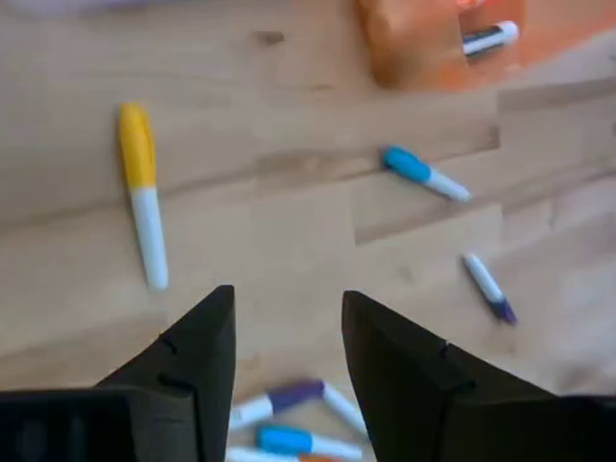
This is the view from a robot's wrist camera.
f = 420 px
What translation, sideways and vertical only, points the jaws at the yellow-capped marker at column 134, row 123? Tell me briefly.
Answer:
Move the gripper 6.5 cm left and 3.9 cm up.
Would a 20 cm advance of the TCP along its approach vector fall short of the purple-capped marker at column 285, row 397?
Answer:
No.
Say whether the arm needs to shift left or right to align with the blue-capped marker at column 402, row 161. Tell me briefly.
Answer:
The answer is right.
In gripper-forward terms, how far away is the yellow-capped marker at column 134, row 123 from the tips? Tell me briefly.
Answer:
Looks like 9.5 cm.
What distance along the pointing axis separates the jaws from the blue-capped marker at column 402, row 161? Tell me briefly.
Answer:
The blue-capped marker at column 402, row 161 is 17.2 cm ahead.
